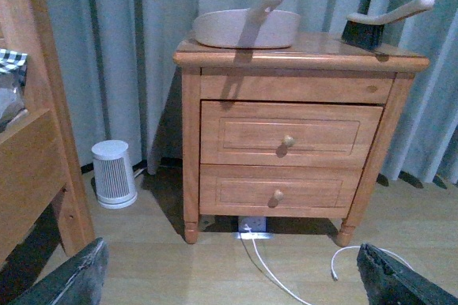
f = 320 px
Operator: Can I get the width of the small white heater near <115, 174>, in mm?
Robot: 115 millimetres
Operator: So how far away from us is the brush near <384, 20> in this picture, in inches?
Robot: 23.1 inches
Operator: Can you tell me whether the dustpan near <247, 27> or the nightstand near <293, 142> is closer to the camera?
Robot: the dustpan
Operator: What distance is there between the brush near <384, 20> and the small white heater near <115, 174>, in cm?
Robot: 74.1 centimetres
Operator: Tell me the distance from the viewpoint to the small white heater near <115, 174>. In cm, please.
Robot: 92.5 centimetres
